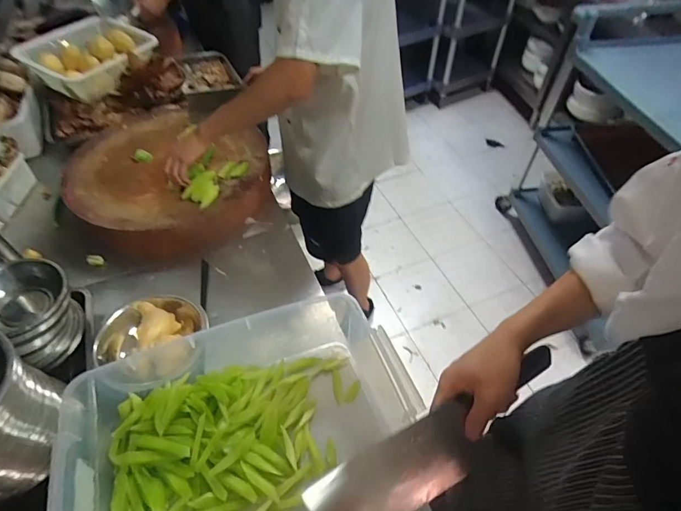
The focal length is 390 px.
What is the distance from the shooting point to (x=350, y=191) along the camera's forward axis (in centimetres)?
102.6

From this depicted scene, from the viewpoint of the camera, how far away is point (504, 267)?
1864 millimetres

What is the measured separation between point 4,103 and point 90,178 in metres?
0.407

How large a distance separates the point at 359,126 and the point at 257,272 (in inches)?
15.99

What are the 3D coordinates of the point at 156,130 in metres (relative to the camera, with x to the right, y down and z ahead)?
(-0.493, -0.334, 1.049)

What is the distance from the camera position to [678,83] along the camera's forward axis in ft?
4.556

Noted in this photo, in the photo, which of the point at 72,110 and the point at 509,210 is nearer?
the point at 72,110

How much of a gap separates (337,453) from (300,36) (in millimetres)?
700

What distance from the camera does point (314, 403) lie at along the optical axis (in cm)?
64.5

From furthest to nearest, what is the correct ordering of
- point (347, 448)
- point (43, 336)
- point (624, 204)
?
1. point (43, 336)
2. point (347, 448)
3. point (624, 204)

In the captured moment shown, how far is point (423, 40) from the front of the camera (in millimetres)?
2571

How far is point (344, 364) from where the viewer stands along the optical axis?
0.694 m

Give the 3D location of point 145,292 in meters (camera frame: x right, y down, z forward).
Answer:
(-0.416, 0.080, 0.836)

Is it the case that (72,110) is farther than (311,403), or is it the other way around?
(72,110)

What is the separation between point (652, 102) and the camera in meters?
1.349

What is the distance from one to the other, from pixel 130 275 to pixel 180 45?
1.171 m

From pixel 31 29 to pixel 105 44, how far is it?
2.379 feet

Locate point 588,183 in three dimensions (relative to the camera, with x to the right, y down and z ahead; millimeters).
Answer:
(1088, -314, 1709)

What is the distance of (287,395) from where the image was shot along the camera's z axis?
65.2 cm

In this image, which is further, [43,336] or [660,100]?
[660,100]

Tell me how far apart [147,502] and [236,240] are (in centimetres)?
51.6

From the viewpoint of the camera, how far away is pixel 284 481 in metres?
0.571

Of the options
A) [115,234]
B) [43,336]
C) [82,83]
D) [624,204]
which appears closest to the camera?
[624,204]
